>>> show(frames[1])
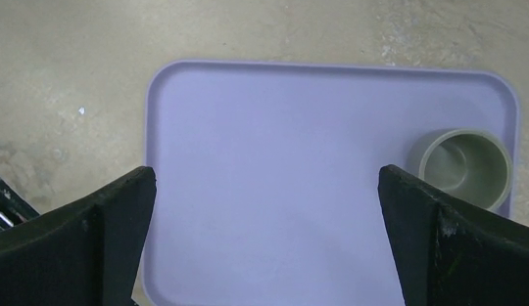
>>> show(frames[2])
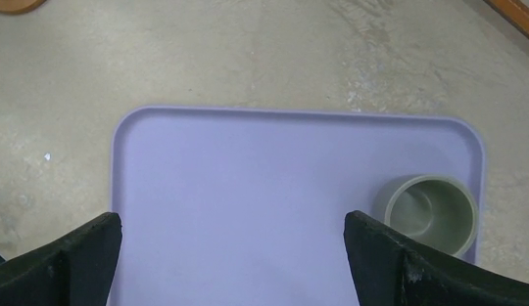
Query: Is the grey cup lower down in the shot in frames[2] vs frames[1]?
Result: yes
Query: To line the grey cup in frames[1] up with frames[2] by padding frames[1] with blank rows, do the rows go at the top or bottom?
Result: top
